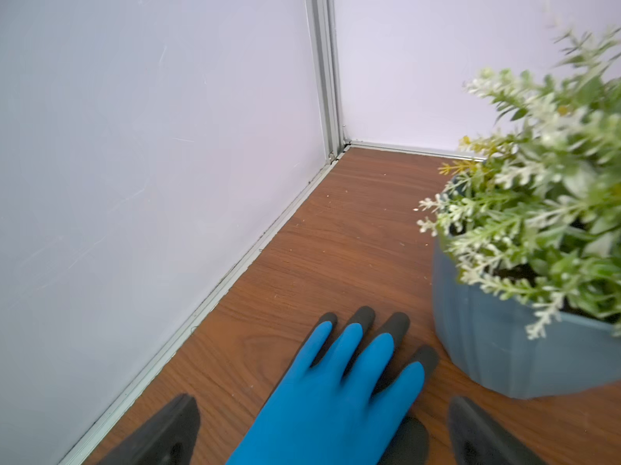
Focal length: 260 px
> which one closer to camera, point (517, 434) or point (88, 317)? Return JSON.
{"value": "point (517, 434)"}
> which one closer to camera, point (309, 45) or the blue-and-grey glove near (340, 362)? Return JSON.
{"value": "blue-and-grey glove near (340, 362)"}
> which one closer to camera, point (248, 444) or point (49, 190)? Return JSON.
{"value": "point (248, 444)"}
